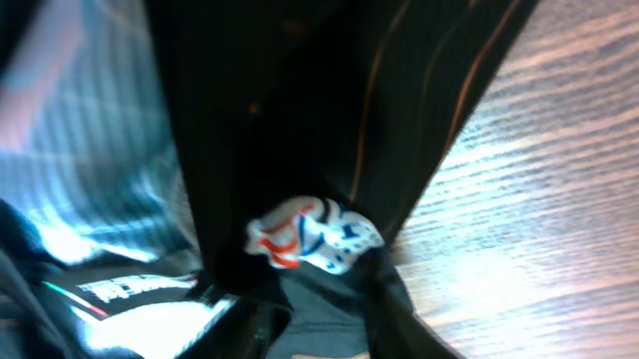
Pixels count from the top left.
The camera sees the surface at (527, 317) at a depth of 137 millimeters.
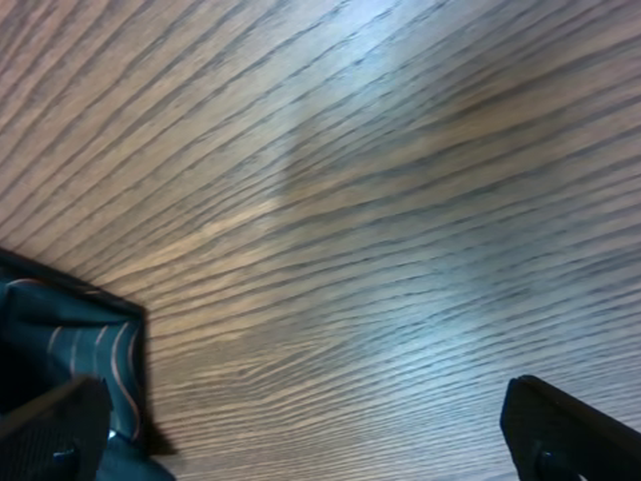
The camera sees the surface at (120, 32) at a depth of 162 millimeters.
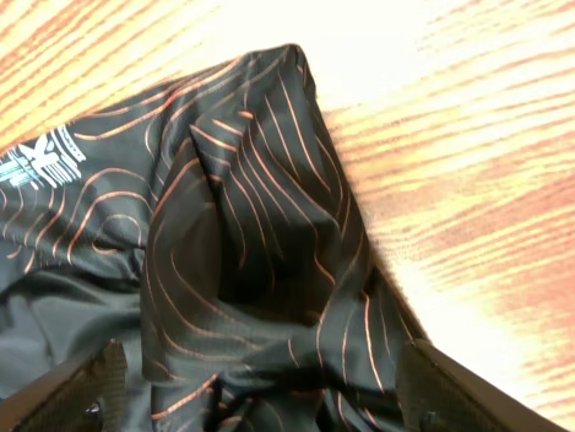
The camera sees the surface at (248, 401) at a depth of 225 millimeters.
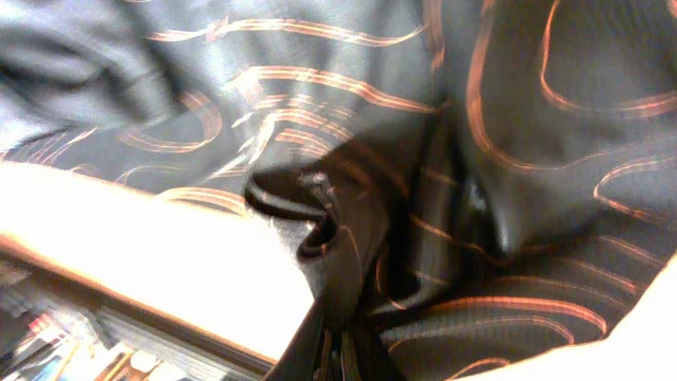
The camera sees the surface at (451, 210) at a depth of 131 millimeters.
